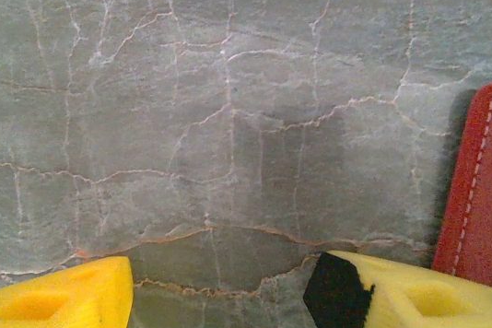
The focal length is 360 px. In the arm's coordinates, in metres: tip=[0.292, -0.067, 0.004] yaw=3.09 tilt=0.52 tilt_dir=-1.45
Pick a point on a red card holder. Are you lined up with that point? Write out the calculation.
Red card holder: pixel (490, 167)
Spot straight below the gripper: (231, 264)
Offset right in the image ≈ 0.061 m
Offset up in the image ≈ 0.025 m
Image right, in the arm's axes = (cos(yaw), sin(yaw)) = (cos(3.09), sin(3.09)) = (-0.999, 0.052)
Image up, in the arm's axes = (-sin(yaw), cos(yaw)) = (-0.052, -0.999)
Move = offset right * image right + offset up * image up = 0.061 * (-0.999, 0.052) + 0.025 * (-0.052, -0.999) = (-0.062, -0.022) m
Target = tip + move = (0.292, -0.067) + (-0.062, -0.022) = (0.230, -0.089) m
Length of the move = sqrt((-0.062)^2 + (-0.022)^2) = 0.066 m
Lined up (within 0.02 m)? 0.066 >= 0.02, so no
